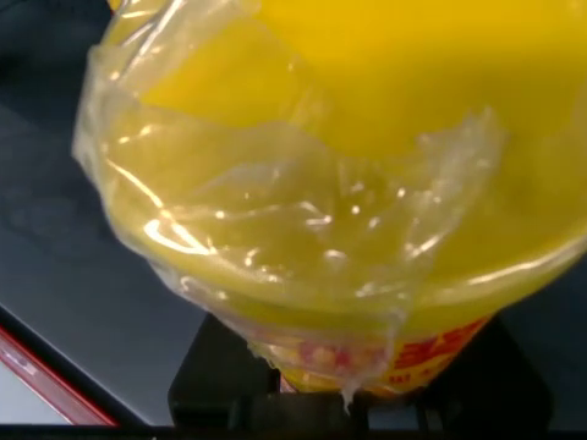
Range to the point at (94, 323)? Report lengths in m. A rough figure will do. -> 0.27
Range to the point at (37, 125)? Report lengths in m. A rough figure will do. -> 0.39
Range to the point at (136, 279)? Report lengths in m. A rough figure will do. -> 0.28
Range to the point at (83, 278)? Report lengths in m. A rough figure will do. -> 0.29
